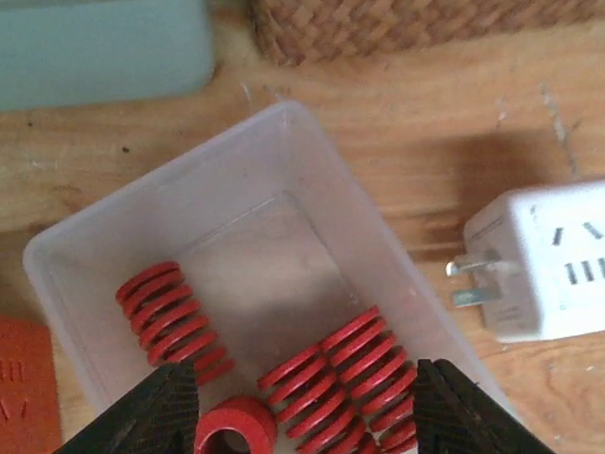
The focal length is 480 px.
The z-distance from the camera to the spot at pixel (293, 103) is 0.171 meters.
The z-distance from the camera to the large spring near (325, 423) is 0.184 meters.
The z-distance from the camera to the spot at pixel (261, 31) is 0.237 meters.
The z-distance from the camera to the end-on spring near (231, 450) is 0.176 meters.
